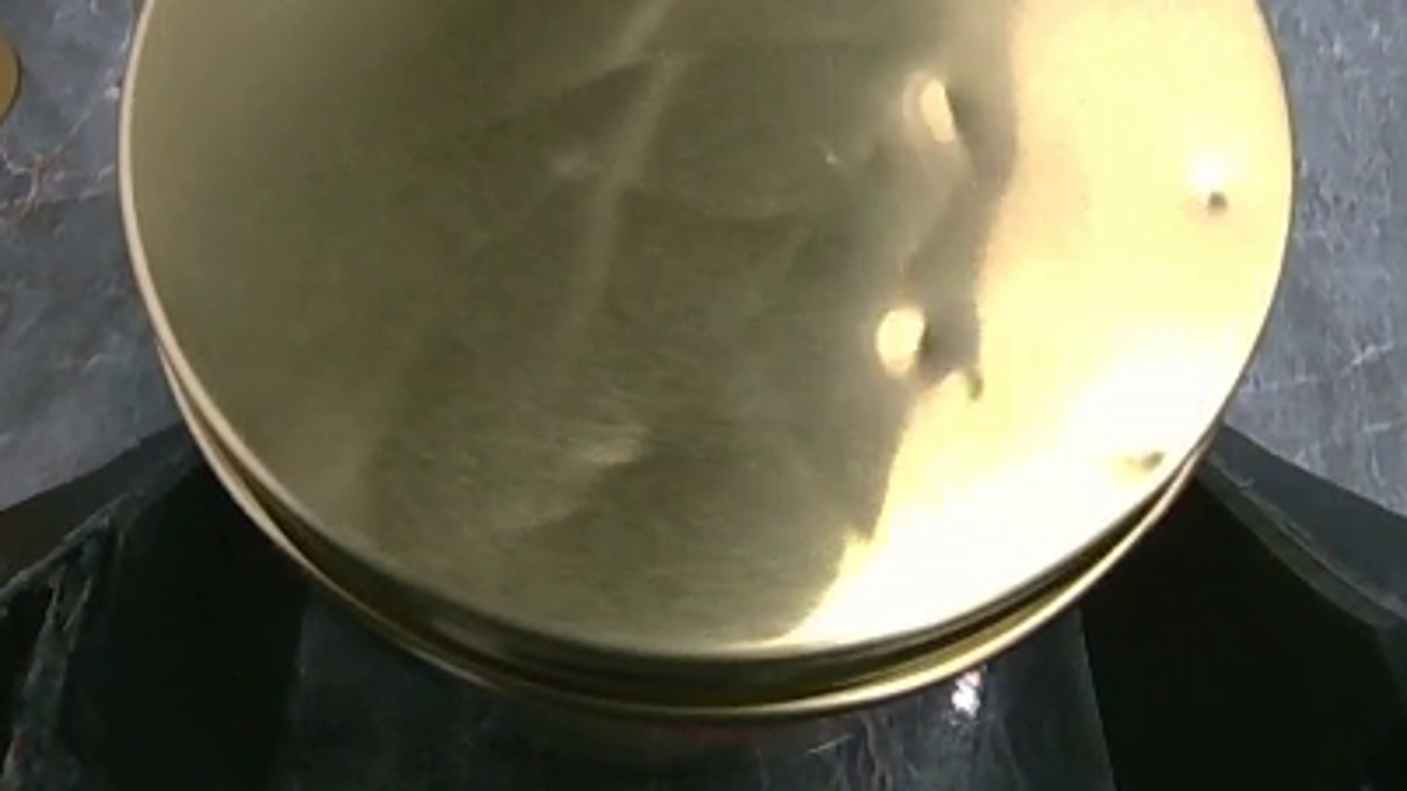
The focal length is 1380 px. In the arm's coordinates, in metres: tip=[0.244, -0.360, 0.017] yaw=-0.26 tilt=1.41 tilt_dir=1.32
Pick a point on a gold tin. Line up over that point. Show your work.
Gold tin: pixel (694, 145)
Spot straight below the gripper: (698, 386)
Error right in the image ≈ 0.002 m
Error up in the image ≈ -0.009 m (measured in the arm's xy plane; from this camera angle, the point appears above the landing spot)
Image right, in the arm's axes = (cos(yaw), sin(yaw)) = (cos(-0.26), sin(-0.26)) = (0.966, -0.257)
Image up, in the arm's axes = (-sin(yaw), cos(yaw)) = (0.257, 0.966)
Move = error right × image right + error up × image up = 0.002 × (0.966, -0.257) + (-0.009) × (0.257, 0.966) = (0.000, -0.009) m
Target = tip + move = (0.244, -0.360) + (0.000, -0.009) = (0.244, -0.369) m
Distance to move = √(0.000² + (-0.009)²) = 0.009 m
Already lined up (within 0.02 m)? 0.009 < 0.02, so yes
